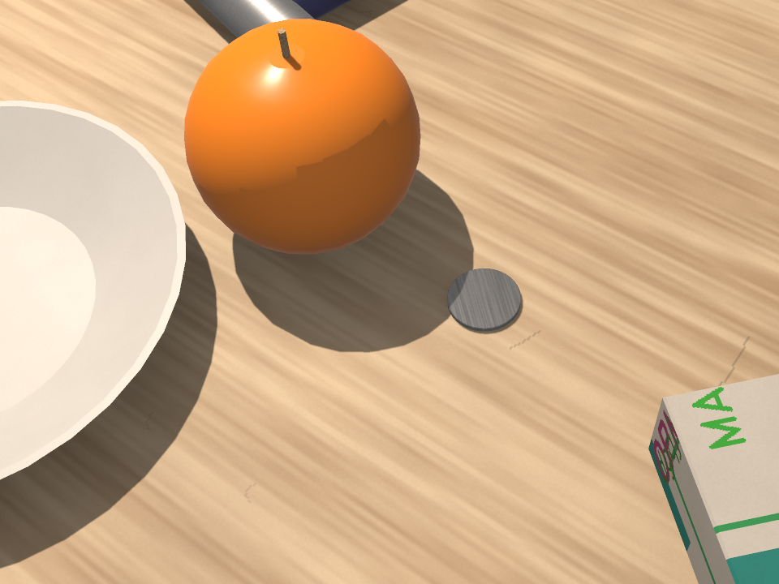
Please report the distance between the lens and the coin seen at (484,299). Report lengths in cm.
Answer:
About 35.9 cm
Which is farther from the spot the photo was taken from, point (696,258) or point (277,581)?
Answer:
Point (696,258)
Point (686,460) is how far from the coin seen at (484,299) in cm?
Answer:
About 9.8 cm
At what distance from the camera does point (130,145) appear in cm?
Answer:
About 38.4 cm
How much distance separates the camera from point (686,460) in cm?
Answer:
About 28.6 cm
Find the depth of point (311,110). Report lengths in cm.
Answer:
About 32.2 cm
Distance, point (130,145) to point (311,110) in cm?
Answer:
About 9.4 cm
